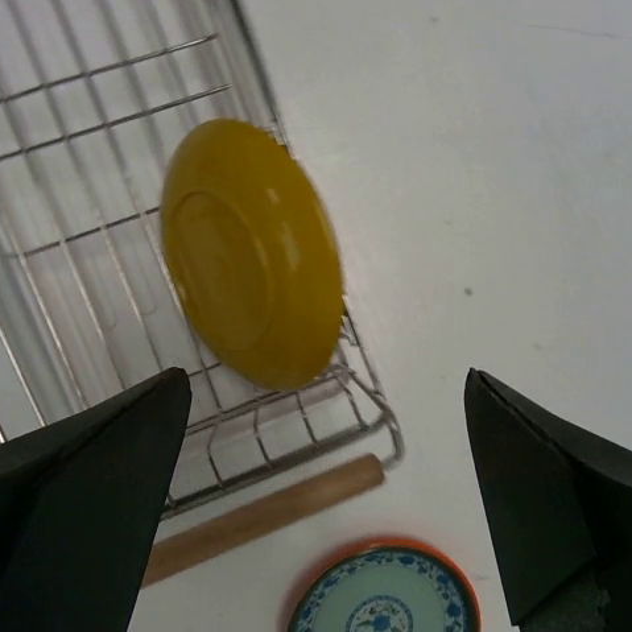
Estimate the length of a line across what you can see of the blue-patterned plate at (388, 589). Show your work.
Real size ≈ 12.4 cm
Opposite edges: (312, 588), (469, 588)
Size in pixels = 469 - 312 = 157 px
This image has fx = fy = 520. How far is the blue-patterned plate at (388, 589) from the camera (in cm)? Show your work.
Distance from the camera = focal length × real size / size in pixels = 520 × 12.4 / 157 = 41.1 cm
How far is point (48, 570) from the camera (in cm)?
8.0
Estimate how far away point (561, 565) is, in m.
0.084
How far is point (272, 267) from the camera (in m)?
0.238
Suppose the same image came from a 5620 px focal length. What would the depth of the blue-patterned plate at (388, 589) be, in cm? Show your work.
Distance from the camera = focal length × real size / size in pixels = 5620 × 12.4 / 157 = 443.9 cm
